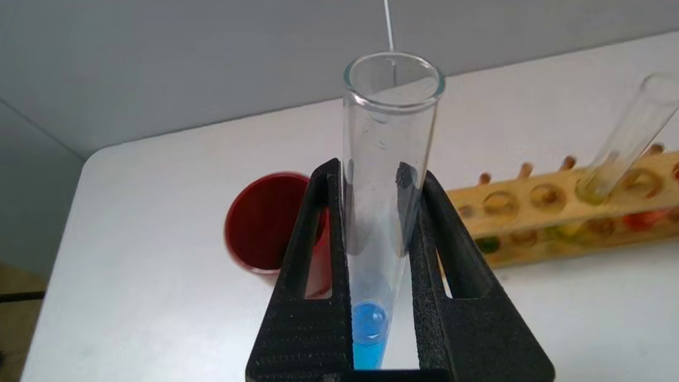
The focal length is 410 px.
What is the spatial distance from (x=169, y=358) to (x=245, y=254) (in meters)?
0.135

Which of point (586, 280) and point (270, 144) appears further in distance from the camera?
point (270, 144)

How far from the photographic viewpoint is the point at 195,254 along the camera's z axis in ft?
1.340

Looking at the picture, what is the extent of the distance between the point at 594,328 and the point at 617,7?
0.990 ft

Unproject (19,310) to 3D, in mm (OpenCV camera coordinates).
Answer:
(-1091, 408, 1370)

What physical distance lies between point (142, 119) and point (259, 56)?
17.5cm

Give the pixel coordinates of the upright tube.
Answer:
[388,122]

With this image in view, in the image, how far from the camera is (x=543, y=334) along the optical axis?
0.310 meters

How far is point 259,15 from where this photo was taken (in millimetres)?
362

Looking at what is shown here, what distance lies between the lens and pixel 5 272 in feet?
4.844

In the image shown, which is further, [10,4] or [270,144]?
[270,144]

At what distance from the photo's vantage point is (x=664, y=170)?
26.2 cm

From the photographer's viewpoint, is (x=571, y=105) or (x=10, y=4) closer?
(x=10, y=4)

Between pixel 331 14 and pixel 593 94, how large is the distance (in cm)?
27.4

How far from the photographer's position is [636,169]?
0.266 metres

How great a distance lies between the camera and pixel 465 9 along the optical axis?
14.67 inches

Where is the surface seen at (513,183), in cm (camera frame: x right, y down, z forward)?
(12.1, -0.5, 28.1)

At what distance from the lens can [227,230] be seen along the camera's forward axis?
0.301 m
